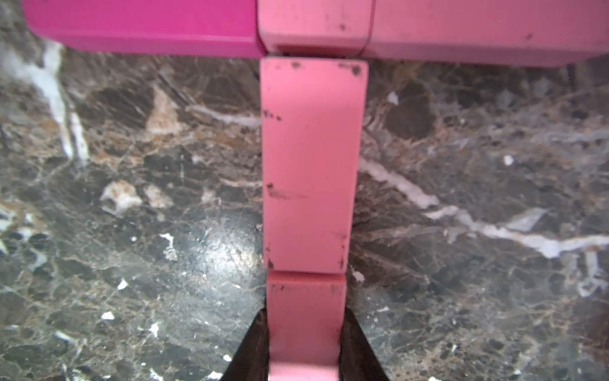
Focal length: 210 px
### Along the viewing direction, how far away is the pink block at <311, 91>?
6 centimeters

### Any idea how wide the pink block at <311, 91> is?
3 centimeters

